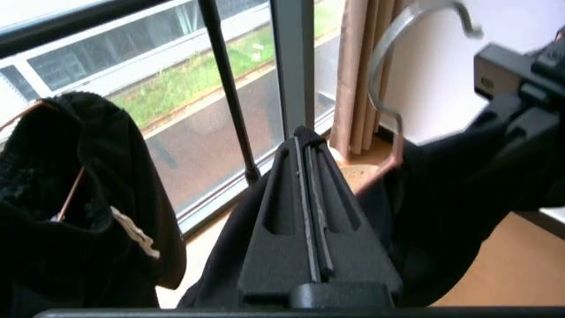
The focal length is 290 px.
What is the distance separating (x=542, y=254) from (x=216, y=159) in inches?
57.38

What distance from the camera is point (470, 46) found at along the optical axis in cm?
104.3

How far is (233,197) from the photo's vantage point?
1485mm

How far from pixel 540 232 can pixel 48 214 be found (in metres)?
1.716

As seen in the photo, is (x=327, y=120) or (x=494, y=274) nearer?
(x=494, y=274)

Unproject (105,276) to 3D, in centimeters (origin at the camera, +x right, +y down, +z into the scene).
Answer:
(-24.4, 16.4, 39.7)

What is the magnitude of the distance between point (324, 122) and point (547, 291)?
1207 millimetres

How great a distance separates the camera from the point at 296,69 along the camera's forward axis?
1.070 m

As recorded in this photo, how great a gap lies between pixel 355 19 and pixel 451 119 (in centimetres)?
66.1

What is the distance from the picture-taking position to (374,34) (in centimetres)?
103.7

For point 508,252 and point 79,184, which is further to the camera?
point 508,252

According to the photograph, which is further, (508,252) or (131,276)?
(508,252)

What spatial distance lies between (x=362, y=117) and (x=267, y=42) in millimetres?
587

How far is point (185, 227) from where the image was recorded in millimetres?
1392

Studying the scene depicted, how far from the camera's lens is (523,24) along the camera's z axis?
92.7cm

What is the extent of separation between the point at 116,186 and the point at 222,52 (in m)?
0.266

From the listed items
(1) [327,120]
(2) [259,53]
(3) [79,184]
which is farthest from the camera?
(1) [327,120]

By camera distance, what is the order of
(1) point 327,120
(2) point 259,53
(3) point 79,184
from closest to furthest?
(3) point 79,184, (2) point 259,53, (1) point 327,120

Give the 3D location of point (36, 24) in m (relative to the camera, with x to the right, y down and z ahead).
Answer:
(-0.463, -0.256, 0.541)

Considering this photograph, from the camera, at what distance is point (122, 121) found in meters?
0.498

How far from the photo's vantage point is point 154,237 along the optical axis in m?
0.535

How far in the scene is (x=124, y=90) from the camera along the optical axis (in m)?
0.871

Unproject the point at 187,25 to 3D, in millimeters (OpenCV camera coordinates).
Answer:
(-281, -408, 869)
